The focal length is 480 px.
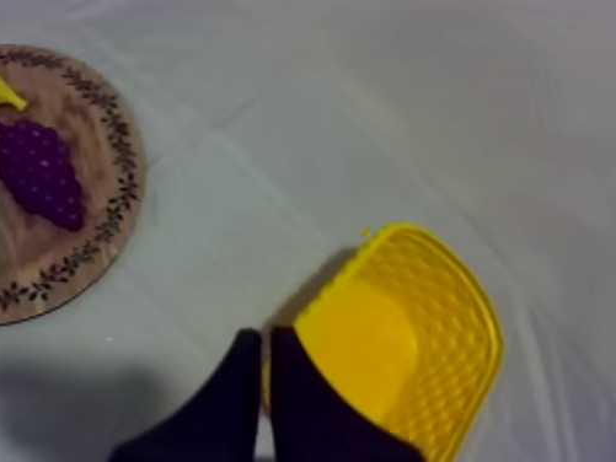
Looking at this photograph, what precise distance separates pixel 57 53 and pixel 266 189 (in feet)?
0.902

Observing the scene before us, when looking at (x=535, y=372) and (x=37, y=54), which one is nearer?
(x=37, y=54)

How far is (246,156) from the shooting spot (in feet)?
1.643

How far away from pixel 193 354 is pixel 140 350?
4.6cm

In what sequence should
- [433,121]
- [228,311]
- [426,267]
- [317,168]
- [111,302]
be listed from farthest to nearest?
[433,121], [317,168], [426,267], [228,311], [111,302]

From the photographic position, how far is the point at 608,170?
49.6 cm

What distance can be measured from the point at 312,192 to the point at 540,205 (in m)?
0.301

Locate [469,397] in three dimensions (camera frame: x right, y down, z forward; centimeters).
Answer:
(15.2, 15.5, 41.1)

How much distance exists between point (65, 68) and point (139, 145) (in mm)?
127

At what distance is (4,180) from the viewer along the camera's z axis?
0.347 meters

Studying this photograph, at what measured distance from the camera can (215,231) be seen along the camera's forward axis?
0.450 meters

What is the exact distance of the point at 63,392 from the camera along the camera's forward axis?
12.94 inches

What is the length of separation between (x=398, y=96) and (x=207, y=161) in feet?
0.867

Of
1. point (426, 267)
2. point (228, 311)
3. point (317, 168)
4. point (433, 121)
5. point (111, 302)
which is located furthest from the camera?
point (433, 121)

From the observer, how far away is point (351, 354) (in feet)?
1.516

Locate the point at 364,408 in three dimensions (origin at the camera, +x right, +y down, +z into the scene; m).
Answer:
(0.056, 0.173, 0.442)

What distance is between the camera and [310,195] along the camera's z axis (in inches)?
20.41

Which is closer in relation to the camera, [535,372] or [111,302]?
[111,302]

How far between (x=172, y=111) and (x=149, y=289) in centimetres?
19.7

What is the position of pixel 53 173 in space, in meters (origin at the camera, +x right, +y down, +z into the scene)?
(-0.209, -0.048, 0.353)

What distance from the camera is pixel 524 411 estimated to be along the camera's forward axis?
54.5 centimetres

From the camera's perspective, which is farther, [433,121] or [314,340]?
[433,121]

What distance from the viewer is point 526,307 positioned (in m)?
0.617
